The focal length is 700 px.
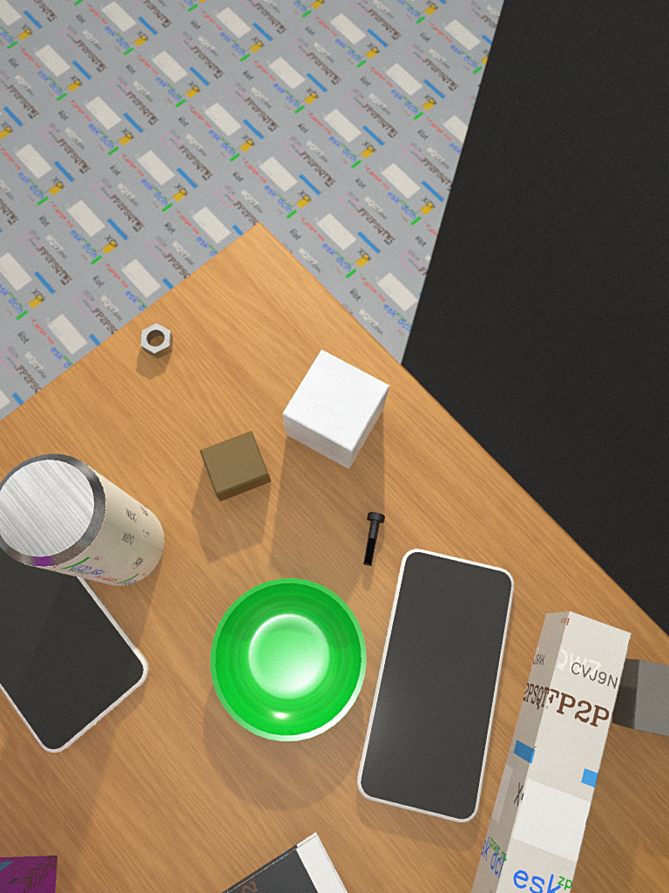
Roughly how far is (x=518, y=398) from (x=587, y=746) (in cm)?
66.5

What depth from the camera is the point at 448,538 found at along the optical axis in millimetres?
455

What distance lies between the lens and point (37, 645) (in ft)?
1.397

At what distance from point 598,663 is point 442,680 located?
0.299 feet

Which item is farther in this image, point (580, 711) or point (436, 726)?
point (436, 726)

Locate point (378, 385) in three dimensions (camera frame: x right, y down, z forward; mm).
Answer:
(27, -38, 431)

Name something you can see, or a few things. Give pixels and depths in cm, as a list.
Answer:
- can (77,522): 32.0 cm
- cube (334,409): 42.6 cm

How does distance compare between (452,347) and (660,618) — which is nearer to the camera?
(452,347)

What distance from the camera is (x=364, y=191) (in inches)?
58.78

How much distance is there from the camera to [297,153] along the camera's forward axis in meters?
1.515

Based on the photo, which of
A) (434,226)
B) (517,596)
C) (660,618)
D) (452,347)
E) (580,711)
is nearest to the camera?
(580,711)

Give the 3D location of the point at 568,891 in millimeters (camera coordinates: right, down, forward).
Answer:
(121, 230, 363)

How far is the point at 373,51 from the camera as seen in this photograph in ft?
5.210

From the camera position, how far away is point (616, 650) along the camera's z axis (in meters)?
0.395

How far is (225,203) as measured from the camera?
1.480 meters

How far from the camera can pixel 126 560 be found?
38.3 centimetres

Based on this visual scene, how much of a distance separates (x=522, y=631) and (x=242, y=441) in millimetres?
213

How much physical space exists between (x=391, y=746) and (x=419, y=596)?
8.8cm
